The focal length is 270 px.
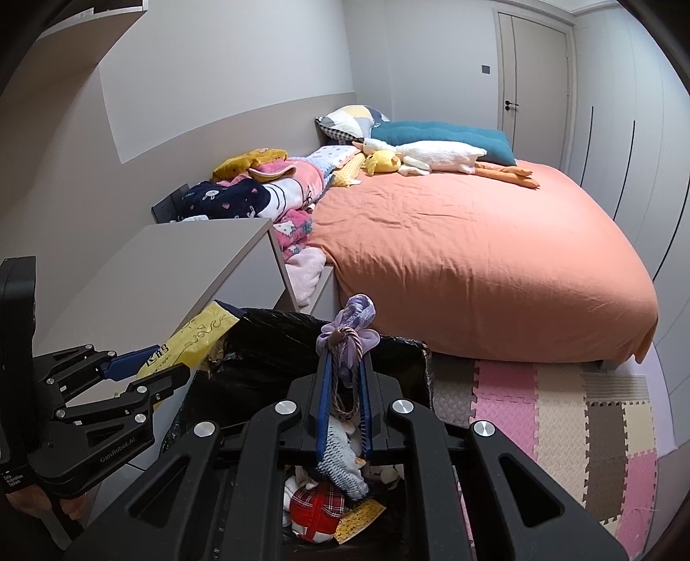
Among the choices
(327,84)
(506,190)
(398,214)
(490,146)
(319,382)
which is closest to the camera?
(319,382)

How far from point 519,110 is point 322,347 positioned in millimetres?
3196

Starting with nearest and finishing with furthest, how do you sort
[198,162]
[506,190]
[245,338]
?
[245,338] → [198,162] → [506,190]

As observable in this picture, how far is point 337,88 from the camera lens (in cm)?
184.0

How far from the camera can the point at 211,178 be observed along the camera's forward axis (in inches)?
33.65

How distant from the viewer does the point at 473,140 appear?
4.603 ft

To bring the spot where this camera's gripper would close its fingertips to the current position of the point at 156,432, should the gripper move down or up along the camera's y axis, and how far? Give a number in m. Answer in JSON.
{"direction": "down", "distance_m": 0.156}

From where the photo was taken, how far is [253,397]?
410 millimetres

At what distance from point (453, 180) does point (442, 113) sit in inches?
64.22

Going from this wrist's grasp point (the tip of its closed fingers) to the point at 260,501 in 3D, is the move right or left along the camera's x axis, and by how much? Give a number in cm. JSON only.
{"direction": "left", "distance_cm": 1.9}

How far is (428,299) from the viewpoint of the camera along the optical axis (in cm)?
84.1

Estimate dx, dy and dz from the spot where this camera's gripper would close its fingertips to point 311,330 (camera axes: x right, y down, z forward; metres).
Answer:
(-0.052, 0.021, 0.245)

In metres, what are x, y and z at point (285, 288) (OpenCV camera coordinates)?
(-0.142, -0.006, 0.600)

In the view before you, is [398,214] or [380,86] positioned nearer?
[398,214]

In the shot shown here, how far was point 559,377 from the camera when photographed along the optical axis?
0.829 meters

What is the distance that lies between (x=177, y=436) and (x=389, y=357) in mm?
322

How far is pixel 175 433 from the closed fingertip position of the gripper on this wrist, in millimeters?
310

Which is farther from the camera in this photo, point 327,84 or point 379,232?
point 327,84

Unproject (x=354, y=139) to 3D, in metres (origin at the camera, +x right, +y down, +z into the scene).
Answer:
(0.052, -1.061, 1.641)

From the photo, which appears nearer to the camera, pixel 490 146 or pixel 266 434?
pixel 266 434

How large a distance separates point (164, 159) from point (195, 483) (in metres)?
0.933

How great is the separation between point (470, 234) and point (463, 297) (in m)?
0.260

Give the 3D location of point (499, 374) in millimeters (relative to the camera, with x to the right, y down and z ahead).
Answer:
(625, 342, 912)

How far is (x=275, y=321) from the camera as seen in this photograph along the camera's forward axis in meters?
0.385

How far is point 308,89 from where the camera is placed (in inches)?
55.34

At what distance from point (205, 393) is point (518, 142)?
327.2 centimetres

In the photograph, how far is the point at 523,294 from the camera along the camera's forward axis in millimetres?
724
